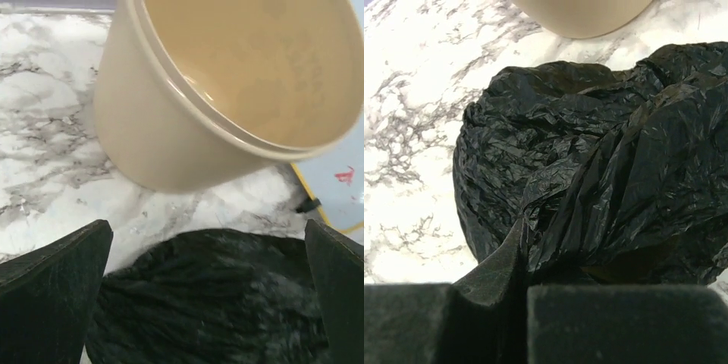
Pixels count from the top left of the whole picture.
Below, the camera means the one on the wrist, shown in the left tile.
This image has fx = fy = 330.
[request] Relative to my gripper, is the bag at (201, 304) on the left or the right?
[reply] left
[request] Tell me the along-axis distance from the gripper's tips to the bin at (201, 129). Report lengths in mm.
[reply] 101mm
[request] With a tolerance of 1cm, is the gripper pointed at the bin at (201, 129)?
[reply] no
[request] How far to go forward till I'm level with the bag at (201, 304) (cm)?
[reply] 3.9cm
